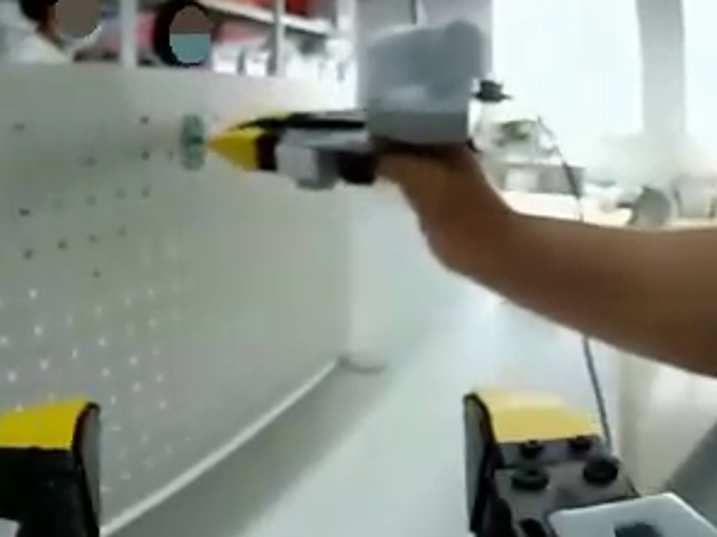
<question>Please report the distance between the lens and the spot at pixel column 379, row 390.</question>
<answer>64 centimetres</answer>
<question>Measure the spot at pixel column 379, row 390 to the spot at pixel column 553, row 185, straight line.</question>
<answer>288 centimetres</answer>
<question>camera distance: the spot at pixel column 311, row 8 less than the spot at pixel column 509, row 42?</question>
<answer>yes</answer>
